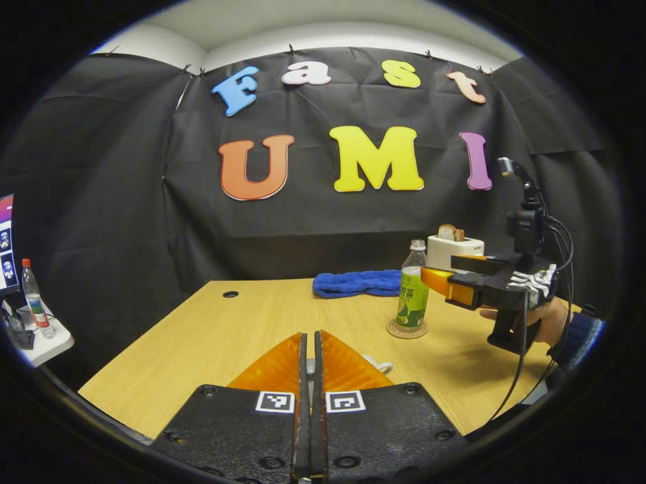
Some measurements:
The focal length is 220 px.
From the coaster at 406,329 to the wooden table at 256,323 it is 32.9cm.
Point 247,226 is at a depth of 74.4cm.
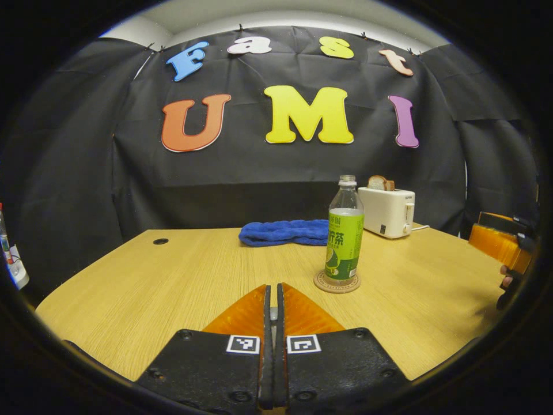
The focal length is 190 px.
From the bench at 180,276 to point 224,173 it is 43.3cm.
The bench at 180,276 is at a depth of 30.6cm.
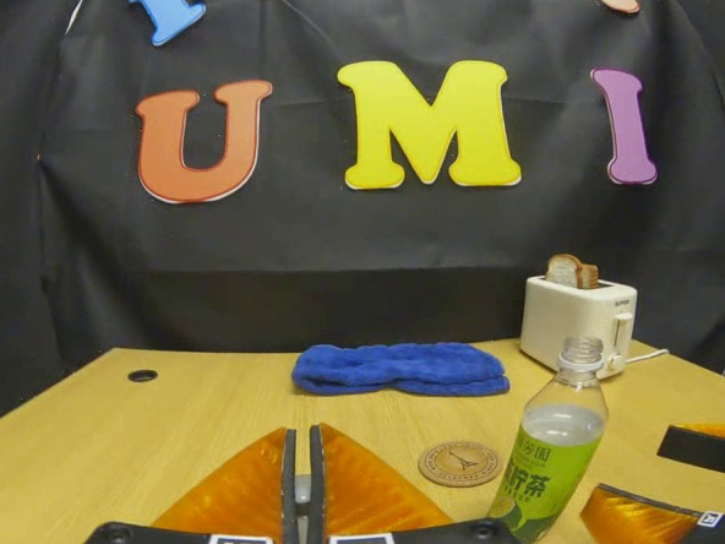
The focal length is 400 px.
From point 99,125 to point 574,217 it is 102.8cm.
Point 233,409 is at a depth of 48.0cm.
